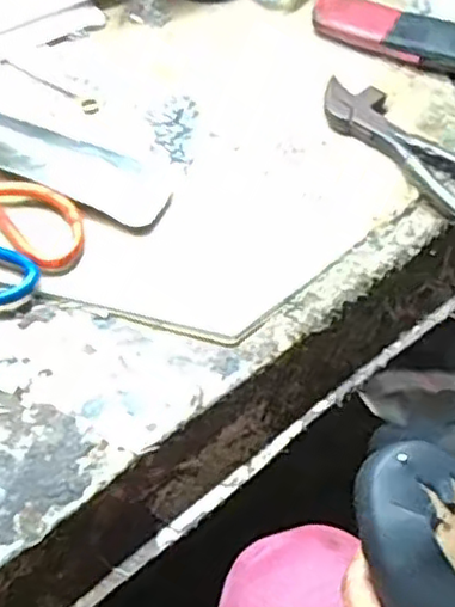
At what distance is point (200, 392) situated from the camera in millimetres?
481

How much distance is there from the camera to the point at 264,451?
1.677 feet

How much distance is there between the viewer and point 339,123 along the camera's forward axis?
59.6 cm

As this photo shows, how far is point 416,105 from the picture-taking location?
2.015 feet

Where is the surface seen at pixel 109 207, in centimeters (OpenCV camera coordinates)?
(-8.3, -6.5, 56.7)

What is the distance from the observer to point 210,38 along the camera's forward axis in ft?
2.246

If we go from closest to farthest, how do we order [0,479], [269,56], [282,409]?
1. [0,479]
2. [282,409]
3. [269,56]

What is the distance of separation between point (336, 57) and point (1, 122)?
0.265 m

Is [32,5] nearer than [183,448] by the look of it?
No

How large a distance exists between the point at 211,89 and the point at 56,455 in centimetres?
32.4

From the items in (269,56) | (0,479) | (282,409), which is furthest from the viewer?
(269,56)

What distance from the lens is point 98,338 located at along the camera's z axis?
0.510 meters

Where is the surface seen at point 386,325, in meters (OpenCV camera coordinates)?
(0.113, 0.017, 0.557)

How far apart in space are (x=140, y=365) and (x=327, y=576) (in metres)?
0.176

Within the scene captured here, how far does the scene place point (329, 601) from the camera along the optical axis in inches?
17.50

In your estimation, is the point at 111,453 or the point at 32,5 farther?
the point at 32,5

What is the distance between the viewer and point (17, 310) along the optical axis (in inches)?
20.84

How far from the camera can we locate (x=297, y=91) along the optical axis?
0.632m

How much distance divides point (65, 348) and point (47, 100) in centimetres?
23.3

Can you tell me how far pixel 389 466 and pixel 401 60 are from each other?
0.354 metres

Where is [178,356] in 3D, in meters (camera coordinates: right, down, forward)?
(-0.031, 0.035, 0.499)

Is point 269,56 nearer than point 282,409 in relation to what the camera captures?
No

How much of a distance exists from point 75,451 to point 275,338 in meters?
0.144
